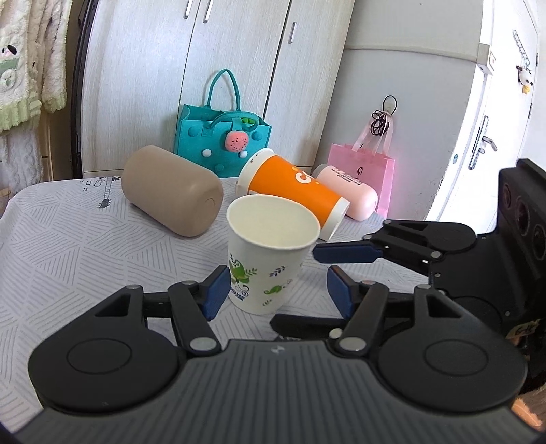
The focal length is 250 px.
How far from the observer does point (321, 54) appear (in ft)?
3.209

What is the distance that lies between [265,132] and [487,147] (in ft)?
2.872

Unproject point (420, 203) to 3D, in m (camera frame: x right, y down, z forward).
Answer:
(0.510, -0.030, 0.799)

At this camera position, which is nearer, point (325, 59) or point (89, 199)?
point (89, 199)

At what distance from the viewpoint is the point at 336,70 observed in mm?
1065

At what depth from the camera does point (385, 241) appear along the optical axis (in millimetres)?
181

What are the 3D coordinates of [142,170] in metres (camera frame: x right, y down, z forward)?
(-0.144, -0.045, 0.247)

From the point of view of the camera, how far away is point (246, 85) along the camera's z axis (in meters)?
0.887

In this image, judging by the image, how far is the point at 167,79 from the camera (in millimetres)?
720

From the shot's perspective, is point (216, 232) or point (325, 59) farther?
point (325, 59)

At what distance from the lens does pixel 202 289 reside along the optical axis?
4.34 inches

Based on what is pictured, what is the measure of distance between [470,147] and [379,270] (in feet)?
2.486

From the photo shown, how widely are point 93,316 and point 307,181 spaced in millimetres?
286

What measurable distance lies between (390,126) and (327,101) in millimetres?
388

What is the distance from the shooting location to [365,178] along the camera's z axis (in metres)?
0.933

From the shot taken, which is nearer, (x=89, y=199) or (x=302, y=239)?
(x=302, y=239)

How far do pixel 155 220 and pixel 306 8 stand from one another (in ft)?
3.454

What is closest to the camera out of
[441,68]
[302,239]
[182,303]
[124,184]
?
[182,303]

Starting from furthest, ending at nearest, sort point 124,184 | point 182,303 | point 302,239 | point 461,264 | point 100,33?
point 100,33, point 124,184, point 302,239, point 461,264, point 182,303

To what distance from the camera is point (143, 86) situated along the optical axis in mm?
689

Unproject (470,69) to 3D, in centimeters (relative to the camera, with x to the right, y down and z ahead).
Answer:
(64.3, -46.8, 55.2)

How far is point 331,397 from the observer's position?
0.040 meters

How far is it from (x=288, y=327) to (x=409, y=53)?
3.474 ft
